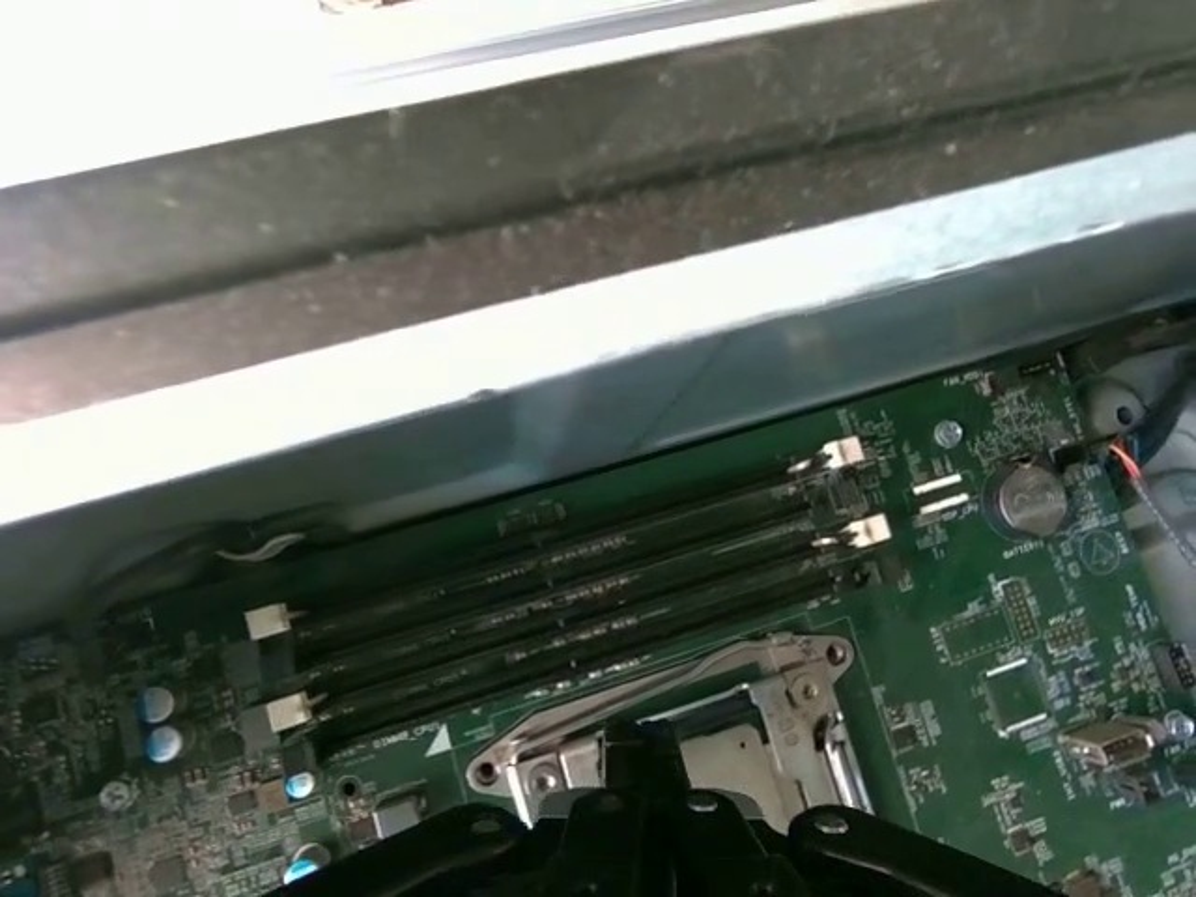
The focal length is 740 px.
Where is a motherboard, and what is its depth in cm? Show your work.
Position in the image: (879, 602)
Edge pixels: (62, 626), (1161, 626)
Size in pixels = 1161 − 62 = 1099 px
Real size ≈ 28.7 cm
Distance = focal length × real size ÷ size in pixels = 740 × 28.7 ÷ 1099 = 19.3 cm
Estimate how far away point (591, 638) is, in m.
0.186
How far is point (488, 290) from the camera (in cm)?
4.5
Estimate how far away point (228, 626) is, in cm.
17.9
